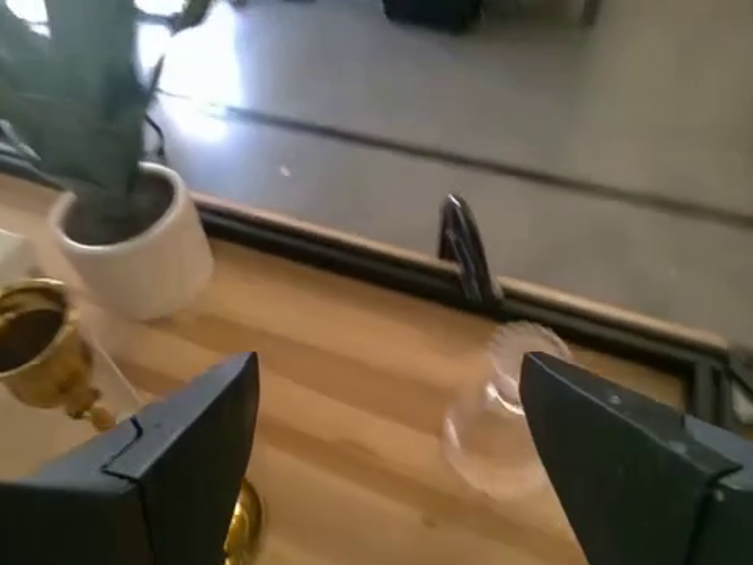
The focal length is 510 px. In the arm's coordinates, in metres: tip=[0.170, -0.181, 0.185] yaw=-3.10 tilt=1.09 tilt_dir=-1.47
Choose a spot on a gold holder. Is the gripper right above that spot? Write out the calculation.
Gold holder: pixel (27, 349)
Going straight down, the gripper lands: below the picture
Offset right in the picture ≈ -0.103 m
Offset up in the picture ≈ 0.019 m
Picture right, in the arm's axes = (cos(yaw), sin(yaw)) = (cos(-3.10), sin(-3.10)) = (-0.999, -0.042)
Picture up, in the arm's axes = (-sin(yaw), cos(yaw)) = (0.042, -0.999)
Move = offset right × picture right + offset up × picture up = -0.103 × (-0.999, -0.042) + 0.019 × (0.042, -0.999) = (0.104, -0.015) m
Goal = tip + move = (0.170, -0.181) + (0.104, -0.015) = (0.274, -0.196) m
Length of the move = √(0.104² + (-0.015)²) = 0.105 m
Lined up (within 0.02 m)? 0.105 ≥ 0.02, so no
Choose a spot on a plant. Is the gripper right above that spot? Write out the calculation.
Plant: pixel (109, 173)
Going straight down, the gripper lands: below the picture
Offset right in the picture ≈ -0.168 m
Offset up in the picture ≈ 0.193 m
Picture right, in the arm's axes = (cos(yaw), sin(yaw)) = (cos(-3.10), sin(-3.10)) = (-0.999, -0.042)
Picture up, in the arm's axes = (-sin(yaw), cos(yaw)) = (0.042, -0.999)
Move = offset right × picture right + offset up × picture up = -0.168 × (-0.999, -0.042) + 0.193 × (0.042, -0.999) = (0.176, -0.186) m
Goal = tip + move = (0.170, -0.181) + (0.176, -0.186) = (0.346, -0.367) m
Length of the move = √(0.176² + (-0.186)²) = 0.256 m
Lined up (within 0.02 m)? 0.256 ≥ 0.02, so no
